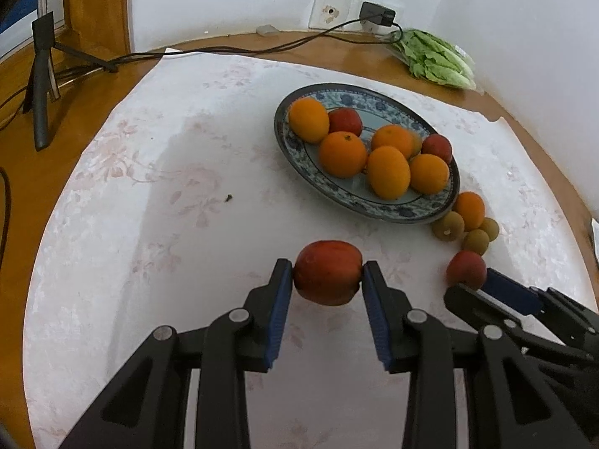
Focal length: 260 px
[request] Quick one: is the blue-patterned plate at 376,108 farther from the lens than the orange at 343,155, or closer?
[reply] Farther.
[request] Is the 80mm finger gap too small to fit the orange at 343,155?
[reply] No.
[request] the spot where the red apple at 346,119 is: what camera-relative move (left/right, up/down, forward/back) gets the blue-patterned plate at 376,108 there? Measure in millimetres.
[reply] Left: 40mm / down: 37mm / back: 68mm.
